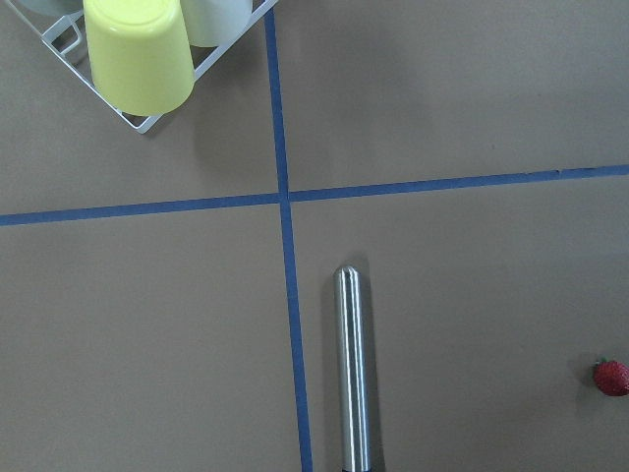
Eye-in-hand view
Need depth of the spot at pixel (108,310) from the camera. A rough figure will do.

The spot at pixel (108,310) sits about 16 in away.

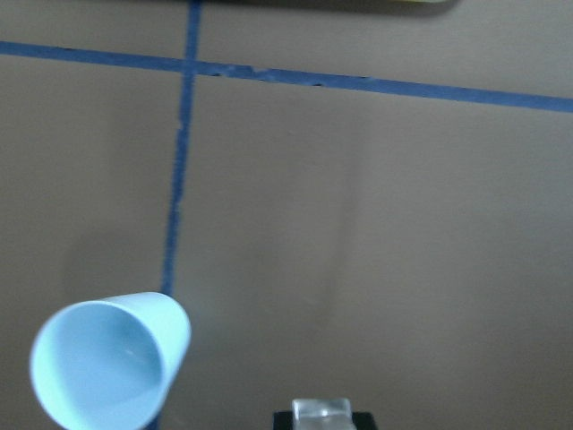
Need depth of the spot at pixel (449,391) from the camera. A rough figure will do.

The spot at pixel (449,391) sits about 12 in away.

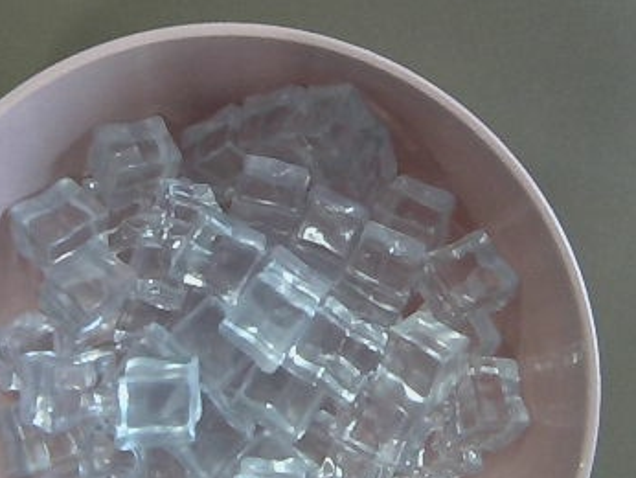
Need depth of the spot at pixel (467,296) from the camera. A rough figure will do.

The spot at pixel (467,296) sits about 11 in away.

